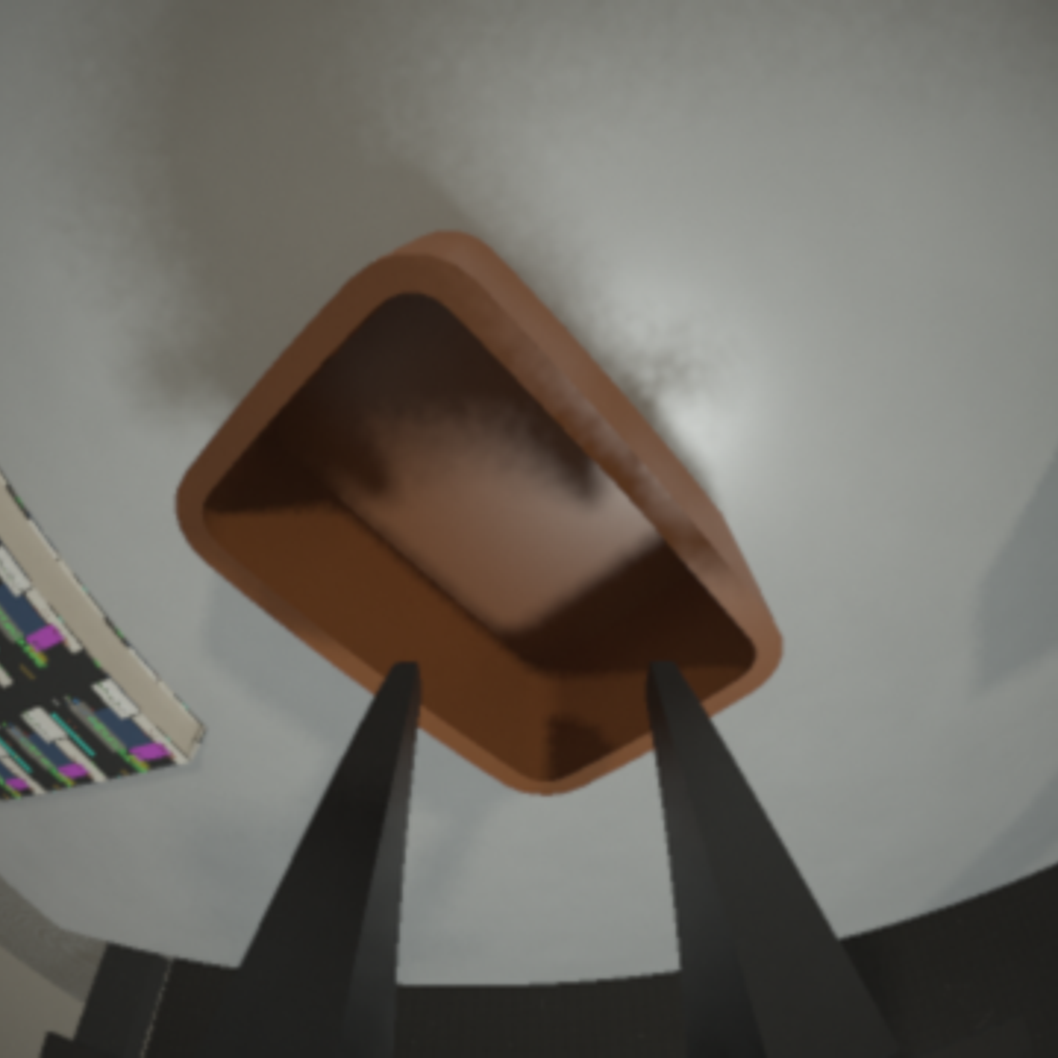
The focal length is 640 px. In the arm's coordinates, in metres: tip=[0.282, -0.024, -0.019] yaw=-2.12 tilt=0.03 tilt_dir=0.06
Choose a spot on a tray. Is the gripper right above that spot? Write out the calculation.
Tray: at (477, 521)
Going straight down, the gripper lands at: (533, 545)
Gap right in the picture ≈ -0.014 m
Gap up in the picture ≈ 0.007 m
Picture right, in the arm's axes = (cos(yaw), sin(yaw)) = (cos(-2.12), sin(-2.12)) = (-0.522, -0.853)
Picture up, in the arm's axes = (-sin(yaw), cos(yaw)) = (0.853, -0.522)
Move = gap right · picture right + gap up · picture up = -0.014 · (-0.522, -0.853) + 0.007 · (0.853, -0.522) = (0.013, 0.008) m
Target = tip + move = (0.282, -0.024) + (0.013, 0.008) = (0.295, -0.016) m
Distance to move = √(0.013² + 0.008²) = 0.015 m
Lined up (within 0.02 m)? 0.015 < 0.02, so yes
